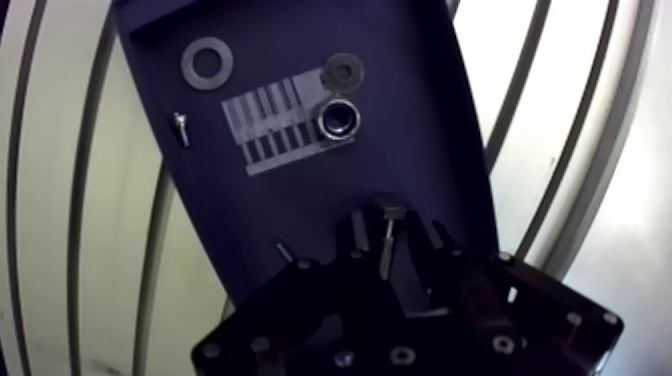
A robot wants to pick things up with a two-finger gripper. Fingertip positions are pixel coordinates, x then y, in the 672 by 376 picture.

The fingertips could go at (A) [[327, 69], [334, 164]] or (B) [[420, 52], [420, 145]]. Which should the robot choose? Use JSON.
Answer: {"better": "A", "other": "misses"}

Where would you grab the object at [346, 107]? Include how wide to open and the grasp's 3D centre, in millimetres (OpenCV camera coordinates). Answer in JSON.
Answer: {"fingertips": [[294, 139], [376, 93]], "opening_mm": 41, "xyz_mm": [6, -33, 164]}

